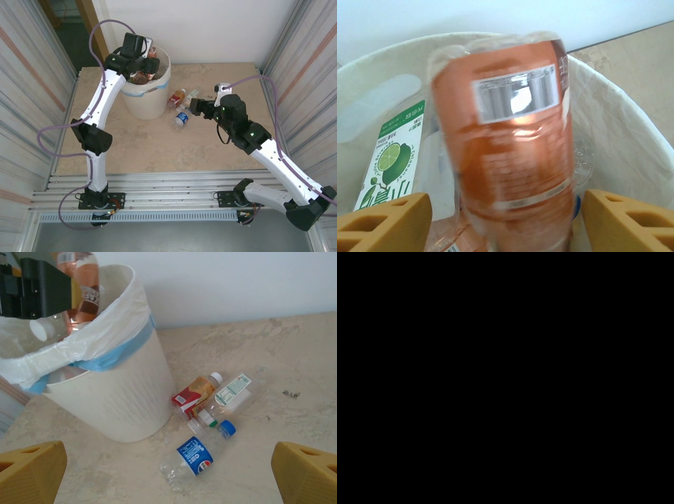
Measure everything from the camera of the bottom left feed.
sideways offset the white-green label at (231, 394) vs gripper
[cm]
Answer:
12.1 cm to the right
The white-green label at (231, 394) — how far ahead of the fingertips along the approach axis in cm?
Answer:
27.7 cm
